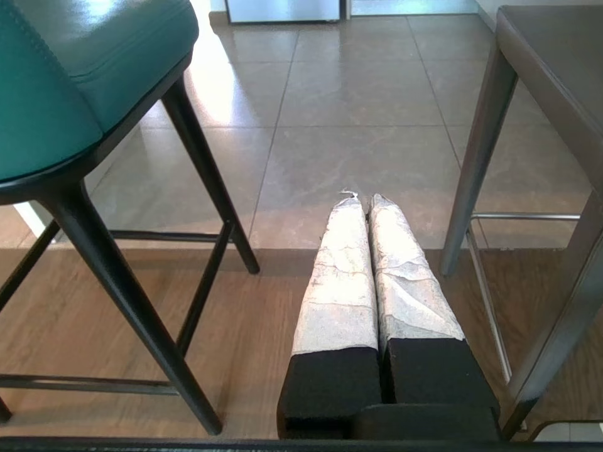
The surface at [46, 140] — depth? ~357 mm.
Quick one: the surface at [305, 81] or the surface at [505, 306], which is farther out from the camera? The surface at [305, 81].
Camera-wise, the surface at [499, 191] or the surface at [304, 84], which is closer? The surface at [499, 191].
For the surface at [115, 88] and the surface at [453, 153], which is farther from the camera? The surface at [453, 153].
